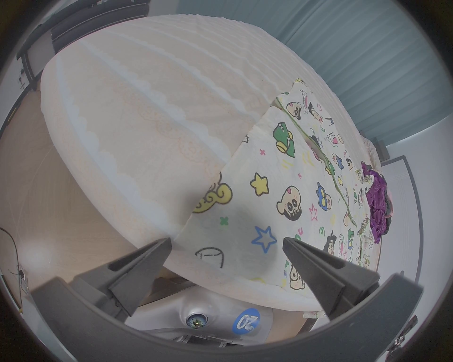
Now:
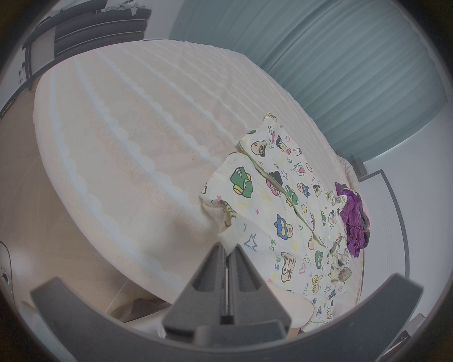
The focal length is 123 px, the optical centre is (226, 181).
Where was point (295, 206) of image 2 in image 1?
[333, 175]
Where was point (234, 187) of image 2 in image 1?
[277, 143]
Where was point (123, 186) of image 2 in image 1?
[146, 137]
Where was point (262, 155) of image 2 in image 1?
[298, 118]
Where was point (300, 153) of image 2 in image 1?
[332, 123]
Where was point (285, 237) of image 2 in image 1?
[325, 208]
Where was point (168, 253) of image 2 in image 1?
[206, 220]
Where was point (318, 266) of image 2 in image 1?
[349, 247]
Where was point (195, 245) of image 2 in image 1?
[239, 210]
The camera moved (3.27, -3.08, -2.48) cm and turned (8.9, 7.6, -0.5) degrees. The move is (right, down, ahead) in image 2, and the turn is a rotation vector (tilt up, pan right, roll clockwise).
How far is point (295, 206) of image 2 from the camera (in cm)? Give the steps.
In image 1: (333, 175)
Lens distortion: too large to triangulate
Depth by eye ≈ 24.9 cm
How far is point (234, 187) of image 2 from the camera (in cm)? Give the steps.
In image 1: (277, 143)
Lens distortion: too large to triangulate
Depth by eye ≈ 18.1 cm
